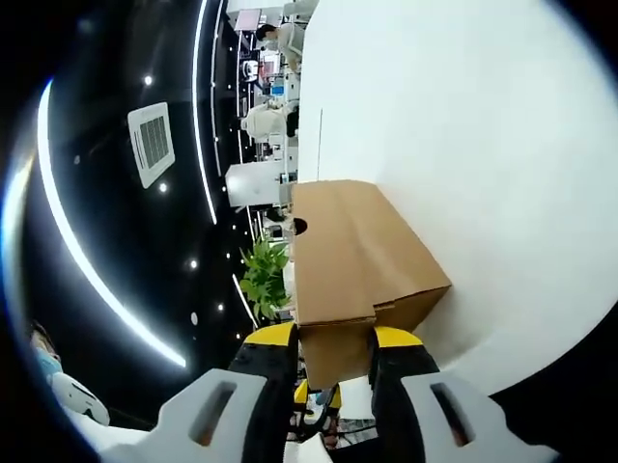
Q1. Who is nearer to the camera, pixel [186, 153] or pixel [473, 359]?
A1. pixel [473, 359]

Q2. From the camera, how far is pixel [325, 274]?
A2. ~0.12 m

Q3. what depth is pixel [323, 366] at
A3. ~0.13 m

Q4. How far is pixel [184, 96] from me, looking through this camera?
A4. ~2.43 m

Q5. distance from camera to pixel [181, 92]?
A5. ~2.27 m

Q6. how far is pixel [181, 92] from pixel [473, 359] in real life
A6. ~4.34 m

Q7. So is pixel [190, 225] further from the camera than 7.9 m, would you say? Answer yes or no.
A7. no

